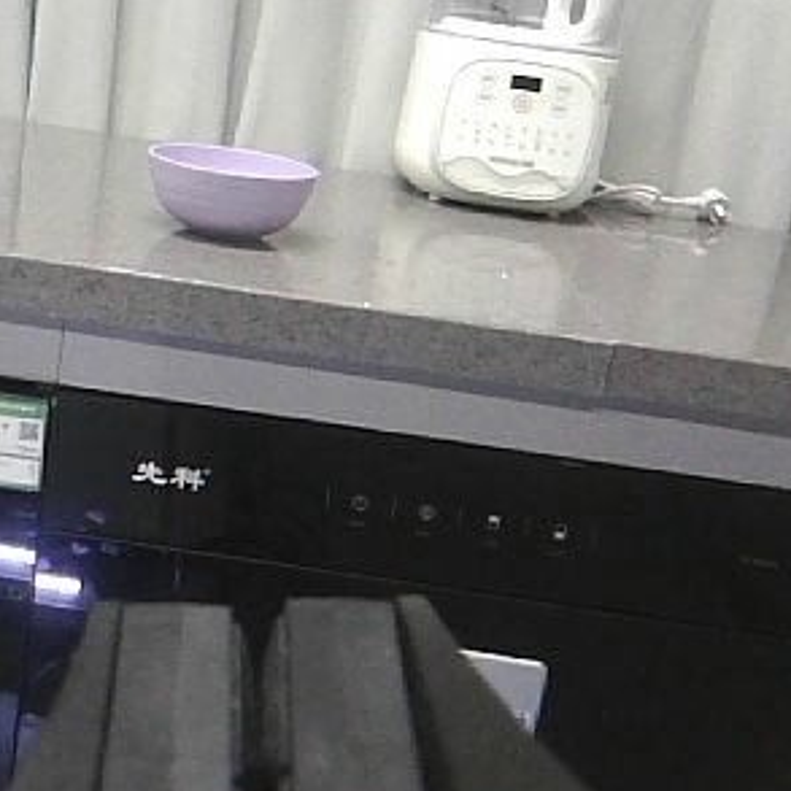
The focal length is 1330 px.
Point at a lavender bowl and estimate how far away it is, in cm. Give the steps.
Position in the image: (217, 190)
Edge pixels: (156, 183), (303, 202)
Apparent span = √((303 - 156)² + (202 - 183)²) = 148 px
Physical span ≈ 11.2 cm
Depth = focal length · physical span / apparent span = 1330 · 11.2 / 148 = 100.6 cm
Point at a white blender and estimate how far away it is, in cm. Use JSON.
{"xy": [506, 109], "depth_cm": 129.2}
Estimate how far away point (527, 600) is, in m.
0.96
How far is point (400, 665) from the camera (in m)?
0.10
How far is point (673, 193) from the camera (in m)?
1.50
